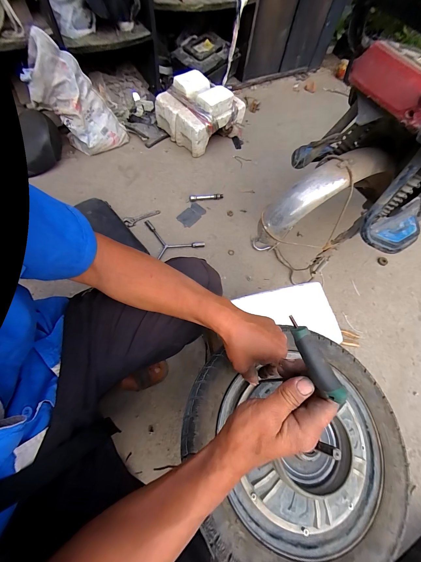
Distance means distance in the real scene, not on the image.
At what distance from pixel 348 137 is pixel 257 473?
0.717 meters

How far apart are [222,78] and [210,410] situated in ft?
5.478

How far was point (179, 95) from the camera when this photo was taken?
1028mm

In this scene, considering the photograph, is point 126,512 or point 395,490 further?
point 395,490

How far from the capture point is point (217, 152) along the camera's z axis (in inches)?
44.45

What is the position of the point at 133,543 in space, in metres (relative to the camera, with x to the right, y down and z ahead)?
(-0.076, 0.257, 0.230)

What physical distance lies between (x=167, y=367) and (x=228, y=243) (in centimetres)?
49.0

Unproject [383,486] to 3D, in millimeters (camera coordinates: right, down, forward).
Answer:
(263, 313, 357)

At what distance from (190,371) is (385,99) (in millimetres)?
696

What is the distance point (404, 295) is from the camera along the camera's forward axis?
0.858 m

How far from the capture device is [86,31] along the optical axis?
3.007ft

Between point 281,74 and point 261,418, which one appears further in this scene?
point 281,74

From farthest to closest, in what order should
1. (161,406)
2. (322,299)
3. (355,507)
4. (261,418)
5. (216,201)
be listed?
(216,201) → (161,406) → (322,299) → (355,507) → (261,418)

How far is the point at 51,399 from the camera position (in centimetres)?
33.3

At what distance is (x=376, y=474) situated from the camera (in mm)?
366

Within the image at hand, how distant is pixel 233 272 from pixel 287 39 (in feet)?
5.699

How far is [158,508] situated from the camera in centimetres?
24.5

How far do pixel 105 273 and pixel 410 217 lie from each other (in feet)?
2.370

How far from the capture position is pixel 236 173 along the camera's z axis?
42.67 inches

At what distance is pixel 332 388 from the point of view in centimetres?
22.4

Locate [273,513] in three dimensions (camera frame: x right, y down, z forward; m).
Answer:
(0.089, 0.326, 0.329)

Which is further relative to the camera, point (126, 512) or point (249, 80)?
point (249, 80)

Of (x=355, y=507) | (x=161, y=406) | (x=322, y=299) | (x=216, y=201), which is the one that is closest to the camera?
(x=355, y=507)
